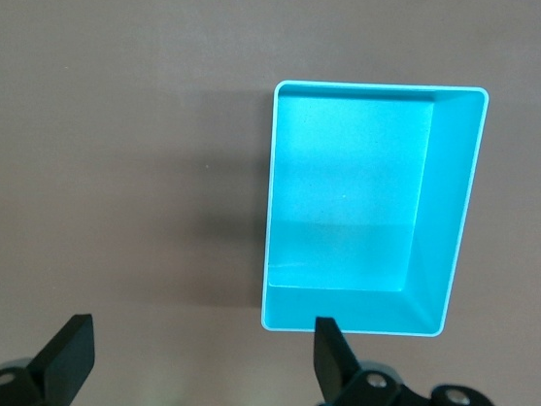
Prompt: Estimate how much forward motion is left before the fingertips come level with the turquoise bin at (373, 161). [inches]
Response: Approx. 15.1 inches

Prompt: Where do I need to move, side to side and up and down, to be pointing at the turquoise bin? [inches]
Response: Right 8.6 inches; up 2.2 inches

